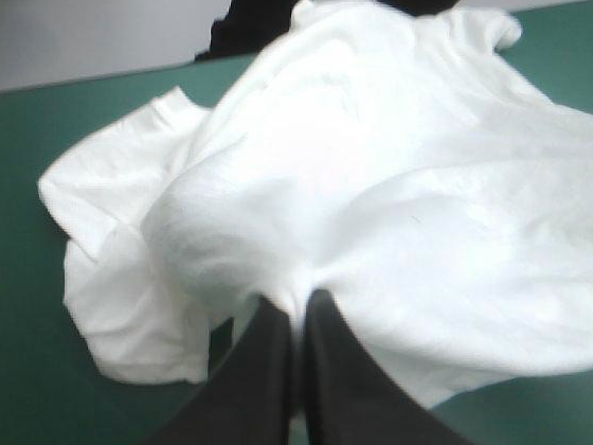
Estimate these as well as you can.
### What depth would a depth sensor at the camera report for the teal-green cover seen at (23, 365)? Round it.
34 cm.

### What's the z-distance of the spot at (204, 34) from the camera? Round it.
144 cm, roughly.

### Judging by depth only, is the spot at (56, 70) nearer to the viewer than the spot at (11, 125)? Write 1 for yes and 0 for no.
0

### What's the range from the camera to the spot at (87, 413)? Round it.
It's roughly 34 cm from the lens.

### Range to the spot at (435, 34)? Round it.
49 cm from the camera.

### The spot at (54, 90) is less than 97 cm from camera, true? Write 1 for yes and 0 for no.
1

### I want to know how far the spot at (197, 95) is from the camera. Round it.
44 cm, roughly.

